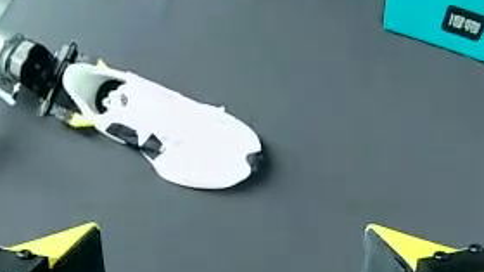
Would the shoe @ <194, 144> go between two walls 50 mm apart? (Y/N)
N
Say the depth of the shoe @ <194, 144>. I need it in millimeters. Roughly is fine.
441 mm
